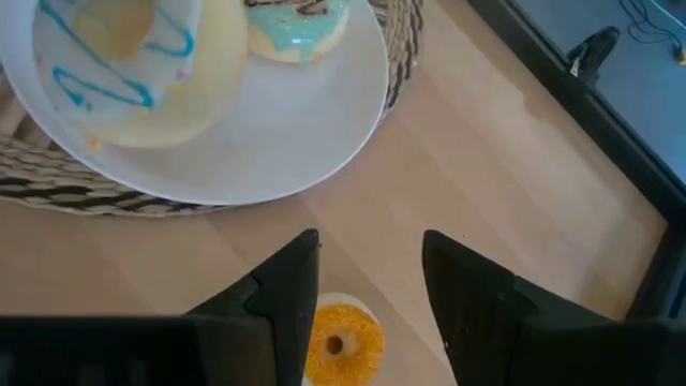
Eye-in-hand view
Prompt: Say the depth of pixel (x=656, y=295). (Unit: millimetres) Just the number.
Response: 260

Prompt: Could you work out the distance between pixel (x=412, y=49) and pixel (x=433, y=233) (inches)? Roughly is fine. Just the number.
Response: 8

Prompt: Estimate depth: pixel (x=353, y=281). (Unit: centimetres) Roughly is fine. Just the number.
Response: 20

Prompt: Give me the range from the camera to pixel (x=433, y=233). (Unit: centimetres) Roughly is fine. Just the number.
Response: 11

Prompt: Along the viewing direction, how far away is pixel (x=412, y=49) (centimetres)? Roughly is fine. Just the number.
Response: 26

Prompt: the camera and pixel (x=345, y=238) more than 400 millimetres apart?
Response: no

